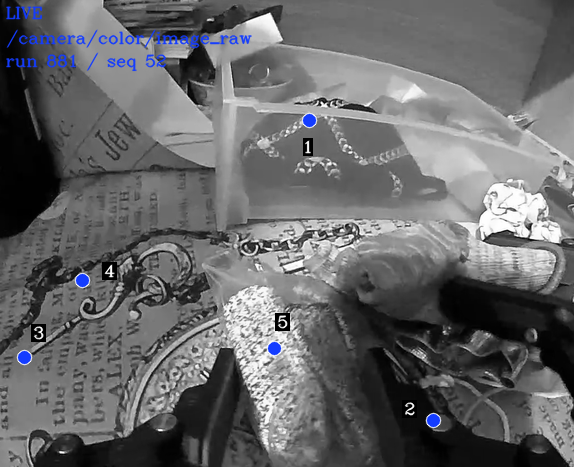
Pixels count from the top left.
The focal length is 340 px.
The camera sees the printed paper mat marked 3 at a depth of 4.4in.
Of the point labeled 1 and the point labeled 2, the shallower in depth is the point labeled 2.
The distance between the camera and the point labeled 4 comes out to 6.0in.
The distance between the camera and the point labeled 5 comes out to 4.1in.
